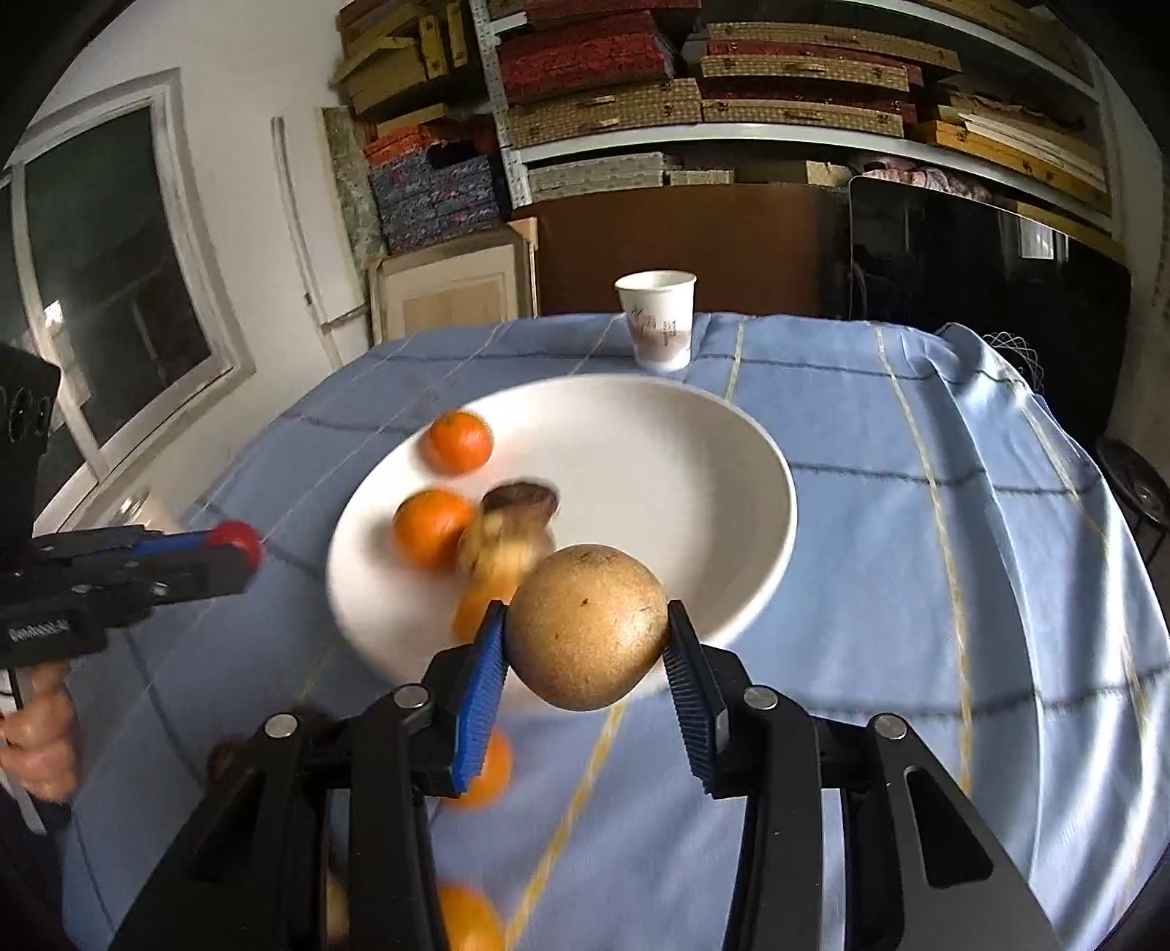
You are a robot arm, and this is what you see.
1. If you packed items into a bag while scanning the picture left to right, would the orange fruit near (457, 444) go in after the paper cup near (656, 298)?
No.
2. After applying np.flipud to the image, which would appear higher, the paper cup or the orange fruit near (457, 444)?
The orange fruit.
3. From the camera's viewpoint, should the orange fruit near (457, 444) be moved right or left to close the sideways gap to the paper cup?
Right.
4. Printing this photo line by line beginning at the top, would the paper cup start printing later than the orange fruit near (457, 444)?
No.
